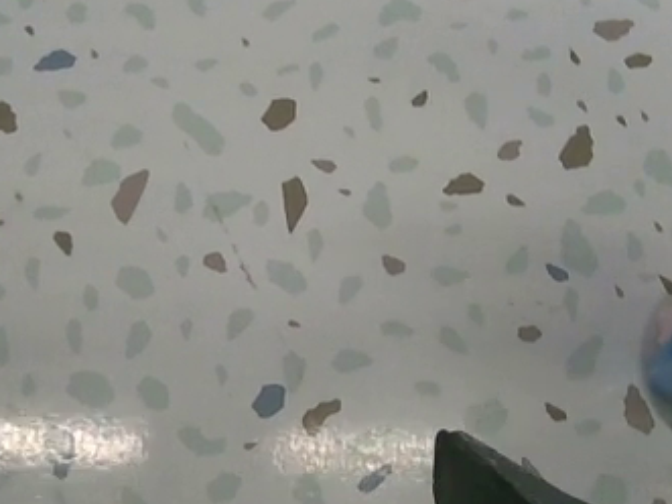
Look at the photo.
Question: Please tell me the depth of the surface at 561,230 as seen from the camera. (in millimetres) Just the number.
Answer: 372

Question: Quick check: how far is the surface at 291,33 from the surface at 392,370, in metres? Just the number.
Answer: 0.171

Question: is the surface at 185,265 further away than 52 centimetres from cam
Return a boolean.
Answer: false

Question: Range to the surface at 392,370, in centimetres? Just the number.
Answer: 33.9

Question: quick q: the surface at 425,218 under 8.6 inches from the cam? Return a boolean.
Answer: false

